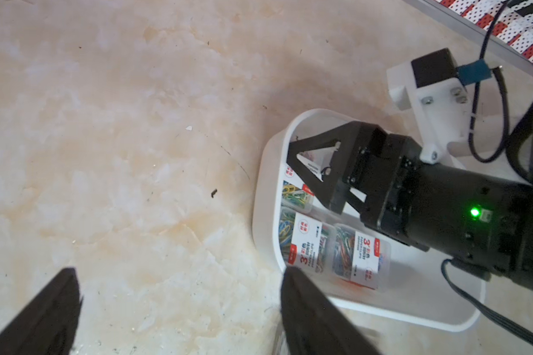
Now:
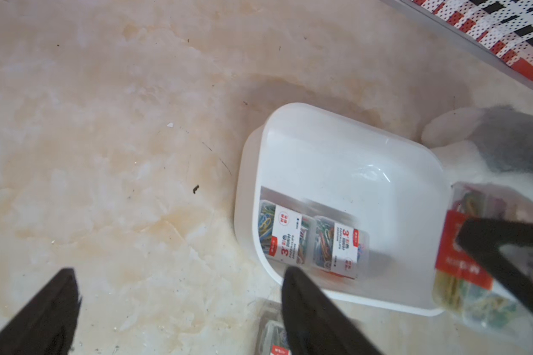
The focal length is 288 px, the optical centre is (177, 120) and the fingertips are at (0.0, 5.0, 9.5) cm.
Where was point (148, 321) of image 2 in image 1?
[166, 323]
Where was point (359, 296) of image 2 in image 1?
[378, 308]
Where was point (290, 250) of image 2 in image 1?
[309, 259]
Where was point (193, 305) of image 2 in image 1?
[209, 309]
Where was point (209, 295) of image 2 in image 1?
[226, 300]
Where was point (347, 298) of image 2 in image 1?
[366, 309]
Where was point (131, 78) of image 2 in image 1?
[151, 81]
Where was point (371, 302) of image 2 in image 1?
[391, 314]
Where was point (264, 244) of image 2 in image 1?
[284, 251]
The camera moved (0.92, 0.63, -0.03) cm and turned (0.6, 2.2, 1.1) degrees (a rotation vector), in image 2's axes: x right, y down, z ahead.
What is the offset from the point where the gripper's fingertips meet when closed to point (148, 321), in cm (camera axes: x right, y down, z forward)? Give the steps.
Match in image 1: (166, 323)
Lens distortion: small, but non-square pixels can throw off triangulation
Depth by eye: about 26.9 cm
Right of the camera: about -2.7 cm
Down from the camera: about 17.6 cm
Offset = (right, down, depth) - fingertips = (-2.7, 17.6, 26.9) - (0.0, 5.0, 9.5) = (-2.7, 12.6, 17.4) cm
Would the fingertips close on that exact spot? no
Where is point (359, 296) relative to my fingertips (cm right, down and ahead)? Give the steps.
Match in image 1: (378, 308)
Lens distortion: small
Without the rotation = (378, 308) rotated by (-0.6, -2.2, -1.1) degrees = (367, 304)
Disparity in x = 367 - 359 = 8 px, too small to triangulate
Depth by eye: about 26.3 cm
Right of the camera: about 16.6 cm
Down from the camera: about 15.1 cm
Offset = (right, down, depth) - fingertips = (16.6, 15.1, 26.3) - (0.0, 5.0, 9.5) = (16.6, 10.1, 16.8) cm
Would the fingertips close on that exact spot? no
